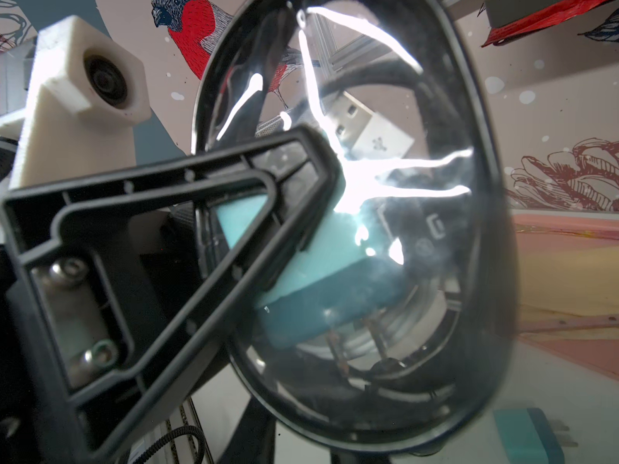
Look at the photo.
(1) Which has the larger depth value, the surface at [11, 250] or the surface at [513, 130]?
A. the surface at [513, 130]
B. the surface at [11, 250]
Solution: A. the surface at [513, 130]
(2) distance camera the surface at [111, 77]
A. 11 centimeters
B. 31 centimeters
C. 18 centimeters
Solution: A. 11 centimeters
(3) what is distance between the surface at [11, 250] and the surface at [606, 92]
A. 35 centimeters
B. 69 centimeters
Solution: B. 69 centimeters
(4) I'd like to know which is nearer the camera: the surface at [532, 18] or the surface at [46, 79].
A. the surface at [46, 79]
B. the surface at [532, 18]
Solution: A. the surface at [46, 79]
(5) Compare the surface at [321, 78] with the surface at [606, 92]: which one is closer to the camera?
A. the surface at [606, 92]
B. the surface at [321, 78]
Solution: B. the surface at [321, 78]
